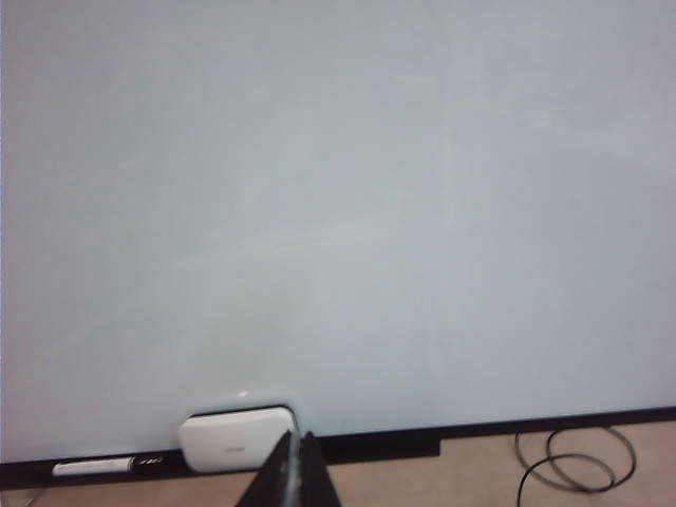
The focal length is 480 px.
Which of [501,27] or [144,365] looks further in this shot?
[144,365]

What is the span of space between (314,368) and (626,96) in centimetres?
37.2

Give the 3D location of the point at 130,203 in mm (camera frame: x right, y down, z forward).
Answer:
(-208, -47, 469)

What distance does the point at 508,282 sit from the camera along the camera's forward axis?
44.2cm

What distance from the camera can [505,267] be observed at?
0.438 meters

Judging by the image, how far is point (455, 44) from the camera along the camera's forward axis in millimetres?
385

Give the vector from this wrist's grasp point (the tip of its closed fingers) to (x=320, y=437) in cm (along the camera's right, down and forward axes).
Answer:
(-1.7, 16.6, 42.9)

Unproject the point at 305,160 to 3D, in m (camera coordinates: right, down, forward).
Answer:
(-0.034, -0.083, 0.432)

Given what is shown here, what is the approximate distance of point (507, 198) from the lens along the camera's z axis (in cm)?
41.8

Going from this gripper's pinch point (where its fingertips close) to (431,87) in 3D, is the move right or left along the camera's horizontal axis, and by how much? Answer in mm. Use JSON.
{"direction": "right", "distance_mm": 81}

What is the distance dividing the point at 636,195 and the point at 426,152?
0.178m

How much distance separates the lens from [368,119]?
0.413 metres

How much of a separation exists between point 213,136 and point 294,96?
0.273 ft

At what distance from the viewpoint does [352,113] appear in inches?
16.26

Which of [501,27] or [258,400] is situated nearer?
[501,27]

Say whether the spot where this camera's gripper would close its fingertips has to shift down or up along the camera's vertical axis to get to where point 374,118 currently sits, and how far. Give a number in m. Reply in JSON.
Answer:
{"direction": "up", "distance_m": 0.151}

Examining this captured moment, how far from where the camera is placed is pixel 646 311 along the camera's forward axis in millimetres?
434

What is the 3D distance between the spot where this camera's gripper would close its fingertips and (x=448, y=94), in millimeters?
358

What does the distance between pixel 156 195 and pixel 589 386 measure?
454 millimetres

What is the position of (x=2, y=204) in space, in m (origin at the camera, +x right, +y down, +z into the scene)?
(-0.347, -0.048, 0.490)

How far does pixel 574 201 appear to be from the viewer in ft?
1.350

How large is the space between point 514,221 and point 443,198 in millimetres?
66

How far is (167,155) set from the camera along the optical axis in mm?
448

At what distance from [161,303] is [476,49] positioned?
0.385m
